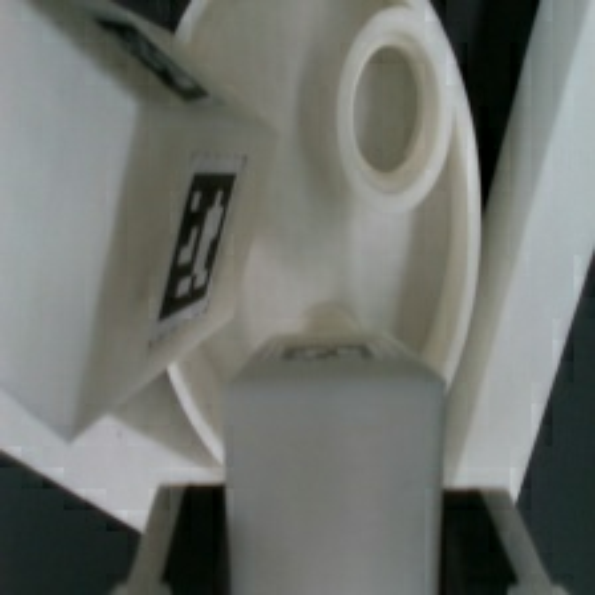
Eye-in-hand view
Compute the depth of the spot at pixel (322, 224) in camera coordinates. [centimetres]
14.9cm

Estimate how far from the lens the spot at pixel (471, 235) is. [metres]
0.134m

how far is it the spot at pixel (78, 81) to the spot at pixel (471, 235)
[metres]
0.113m

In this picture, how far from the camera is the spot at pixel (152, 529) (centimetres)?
7.6cm

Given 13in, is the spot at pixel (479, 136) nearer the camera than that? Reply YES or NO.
YES

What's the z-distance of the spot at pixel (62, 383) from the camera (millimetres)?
72mm

